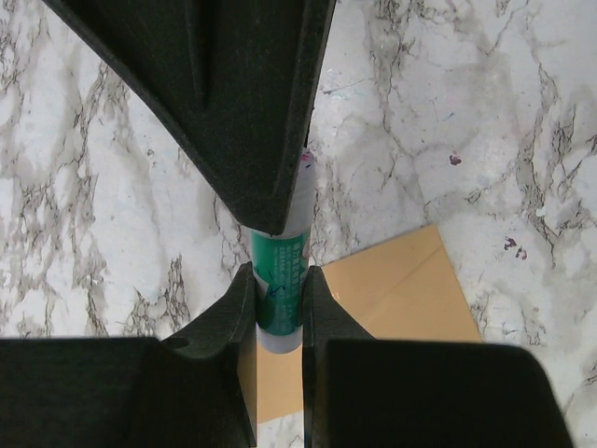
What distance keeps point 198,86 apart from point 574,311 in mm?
322

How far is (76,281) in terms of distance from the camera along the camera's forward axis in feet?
1.20

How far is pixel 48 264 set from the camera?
0.37 meters

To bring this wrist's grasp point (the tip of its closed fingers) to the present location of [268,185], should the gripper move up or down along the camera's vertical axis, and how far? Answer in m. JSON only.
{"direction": "up", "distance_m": 0.030}

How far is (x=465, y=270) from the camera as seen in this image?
0.29 meters

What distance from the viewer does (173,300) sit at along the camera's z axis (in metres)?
0.34

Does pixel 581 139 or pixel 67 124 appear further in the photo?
pixel 67 124

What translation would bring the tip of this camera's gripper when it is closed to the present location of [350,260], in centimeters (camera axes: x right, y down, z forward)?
(4.8, 0.8, 16.1)

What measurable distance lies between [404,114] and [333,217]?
0.344 ft

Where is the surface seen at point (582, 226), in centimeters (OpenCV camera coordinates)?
(21.7, -0.2, 27.9)

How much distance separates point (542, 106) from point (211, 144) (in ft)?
0.99

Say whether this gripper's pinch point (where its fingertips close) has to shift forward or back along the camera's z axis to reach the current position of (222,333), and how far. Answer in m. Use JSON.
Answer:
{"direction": "back", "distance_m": 0.068}

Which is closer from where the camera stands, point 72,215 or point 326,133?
point 326,133

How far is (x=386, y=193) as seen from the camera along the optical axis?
30.8 cm

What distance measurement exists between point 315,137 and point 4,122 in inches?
13.39

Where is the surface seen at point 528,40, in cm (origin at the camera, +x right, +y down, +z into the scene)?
(18.1, -15.0, 28.9)

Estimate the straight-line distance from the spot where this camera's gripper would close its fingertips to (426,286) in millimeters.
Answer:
187

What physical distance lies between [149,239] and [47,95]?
193 millimetres

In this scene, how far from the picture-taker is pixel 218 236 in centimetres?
33.7

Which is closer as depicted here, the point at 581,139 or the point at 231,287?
the point at 231,287

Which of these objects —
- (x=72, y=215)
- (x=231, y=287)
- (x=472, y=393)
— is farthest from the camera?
(x=72, y=215)

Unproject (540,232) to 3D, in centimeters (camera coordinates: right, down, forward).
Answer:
(18.8, 0.3, 28.5)

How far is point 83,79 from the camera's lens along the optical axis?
36.9 cm

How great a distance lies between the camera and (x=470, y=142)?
296mm

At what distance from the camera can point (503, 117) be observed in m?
0.29

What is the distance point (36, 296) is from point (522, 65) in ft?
1.65

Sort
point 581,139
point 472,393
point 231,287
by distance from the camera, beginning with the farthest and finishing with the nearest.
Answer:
point 581,139
point 231,287
point 472,393
